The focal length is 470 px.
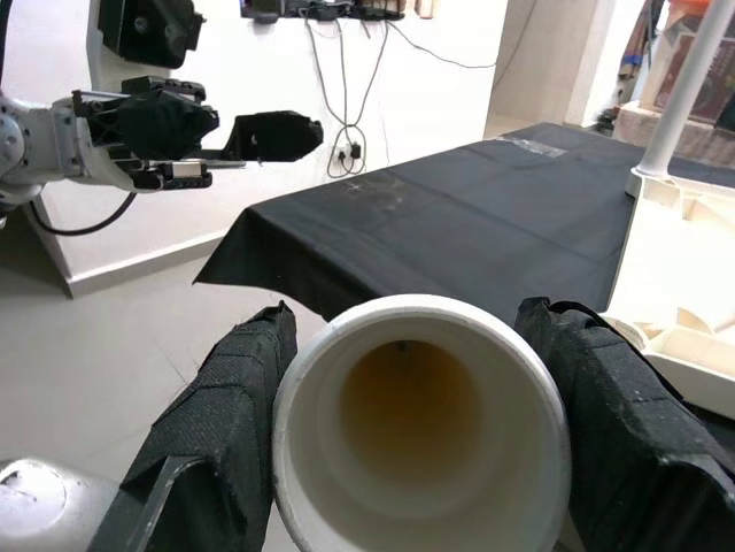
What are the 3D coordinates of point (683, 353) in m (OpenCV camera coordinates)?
(0.262, 0.069, 0.382)

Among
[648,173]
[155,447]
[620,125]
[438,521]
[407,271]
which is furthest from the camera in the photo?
[620,125]

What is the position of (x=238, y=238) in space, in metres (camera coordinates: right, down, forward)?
(-0.174, -0.042, 0.632)

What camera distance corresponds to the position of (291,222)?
58.5cm

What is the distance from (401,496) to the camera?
92mm

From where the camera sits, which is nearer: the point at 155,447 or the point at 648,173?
the point at 155,447

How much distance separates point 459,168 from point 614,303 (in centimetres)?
42.6

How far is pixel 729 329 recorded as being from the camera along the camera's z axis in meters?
0.42

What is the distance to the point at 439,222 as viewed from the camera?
2.039 feet

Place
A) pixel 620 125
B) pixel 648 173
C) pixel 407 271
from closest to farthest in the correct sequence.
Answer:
pixel 407 271 < pixel 648 173 < pixel 620 125

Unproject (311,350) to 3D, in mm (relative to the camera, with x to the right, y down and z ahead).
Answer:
(-9, 13, 76)

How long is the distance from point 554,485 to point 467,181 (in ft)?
2.36

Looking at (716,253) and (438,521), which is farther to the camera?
(716,253)

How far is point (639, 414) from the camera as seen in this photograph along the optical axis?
61 millimetres

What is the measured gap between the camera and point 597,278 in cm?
52.8

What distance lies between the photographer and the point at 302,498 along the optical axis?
0.256 feet

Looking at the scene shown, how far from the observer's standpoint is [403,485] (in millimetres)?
94

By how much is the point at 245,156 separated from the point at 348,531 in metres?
0.25

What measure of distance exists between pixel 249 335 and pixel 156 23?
247mm

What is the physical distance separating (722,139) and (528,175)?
2.177ft

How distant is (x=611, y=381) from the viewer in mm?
66

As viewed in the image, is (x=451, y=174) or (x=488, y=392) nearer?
(x=488, y=392)

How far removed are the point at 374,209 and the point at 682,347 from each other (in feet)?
1.27
